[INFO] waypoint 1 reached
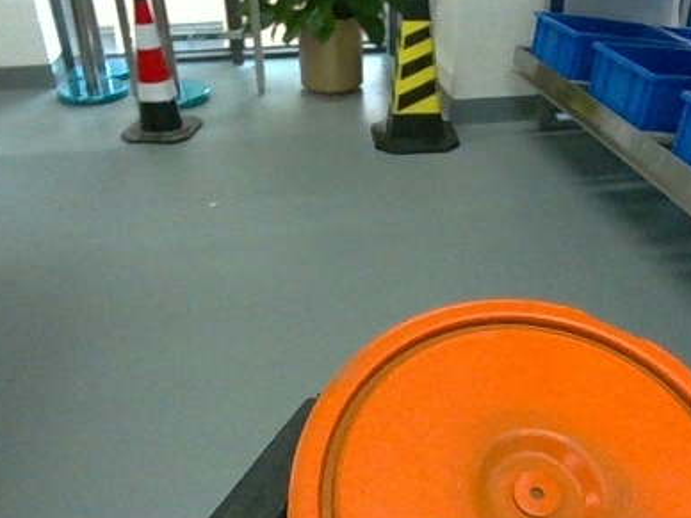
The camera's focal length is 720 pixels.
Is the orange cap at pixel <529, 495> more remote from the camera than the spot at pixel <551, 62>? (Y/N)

N

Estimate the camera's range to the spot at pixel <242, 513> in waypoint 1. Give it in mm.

It's roughly 67 mm from the lens.

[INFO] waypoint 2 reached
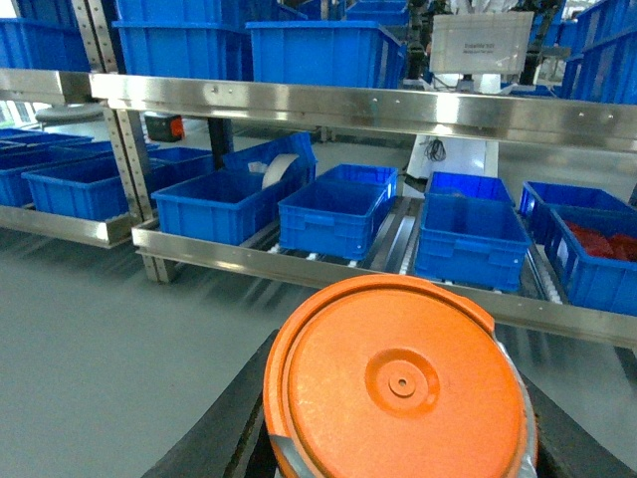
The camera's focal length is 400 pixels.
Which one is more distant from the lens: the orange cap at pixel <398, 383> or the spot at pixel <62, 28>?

That's the spot at pixel <62, 28>.

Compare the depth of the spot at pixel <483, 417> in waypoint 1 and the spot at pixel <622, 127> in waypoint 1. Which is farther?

The more distant is the spot at pixel <622, 127> in waypoint 1.

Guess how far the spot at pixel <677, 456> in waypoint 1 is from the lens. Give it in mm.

The depth is 63 mm.

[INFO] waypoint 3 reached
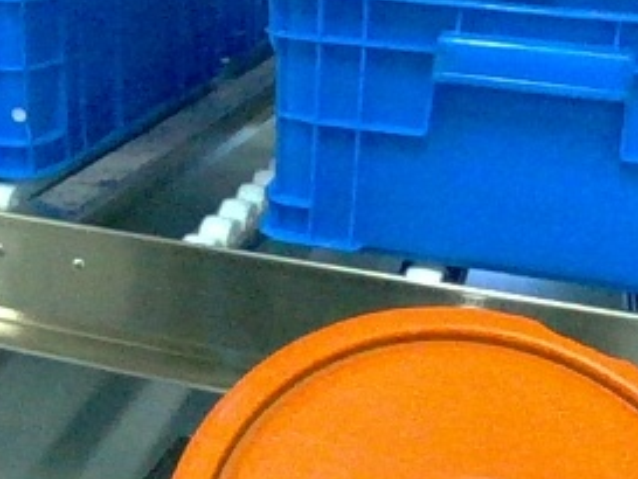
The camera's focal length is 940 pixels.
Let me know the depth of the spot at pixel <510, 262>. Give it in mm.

The camera is 597 mm from the spot at pixel <510, 262>.

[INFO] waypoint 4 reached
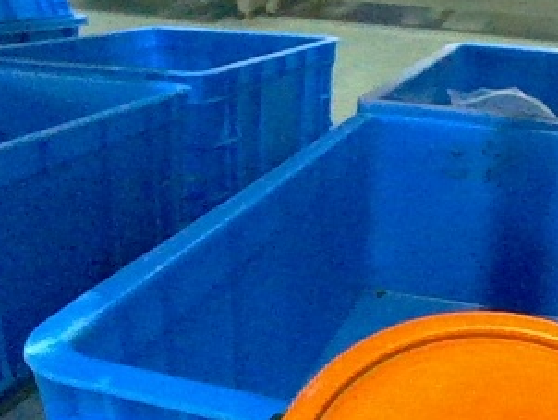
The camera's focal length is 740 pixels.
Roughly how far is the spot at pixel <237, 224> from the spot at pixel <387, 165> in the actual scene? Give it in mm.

That's roughly 268 mm.

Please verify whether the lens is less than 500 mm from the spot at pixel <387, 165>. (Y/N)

N

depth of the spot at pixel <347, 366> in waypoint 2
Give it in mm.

That's 68 mm.

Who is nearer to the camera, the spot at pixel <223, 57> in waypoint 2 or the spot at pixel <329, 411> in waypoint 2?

Closer: the spot at pixel <329, 411> in waypoint 2

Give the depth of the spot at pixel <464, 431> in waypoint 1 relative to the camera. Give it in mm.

Roughly 69 mm.

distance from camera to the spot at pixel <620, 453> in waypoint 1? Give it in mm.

Close to 73 mm.

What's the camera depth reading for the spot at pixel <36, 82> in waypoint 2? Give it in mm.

About 1334 mm.

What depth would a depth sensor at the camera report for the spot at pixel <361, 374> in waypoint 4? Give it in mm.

About 70 mm from the camera.

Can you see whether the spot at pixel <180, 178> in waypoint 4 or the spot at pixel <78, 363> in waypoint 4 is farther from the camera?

The spot at pixel <180, 178> in waypoint 4 is the farther one.

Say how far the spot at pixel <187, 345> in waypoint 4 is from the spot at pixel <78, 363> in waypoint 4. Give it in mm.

102 mm or so.

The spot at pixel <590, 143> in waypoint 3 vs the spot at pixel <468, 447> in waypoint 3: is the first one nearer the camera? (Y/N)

N

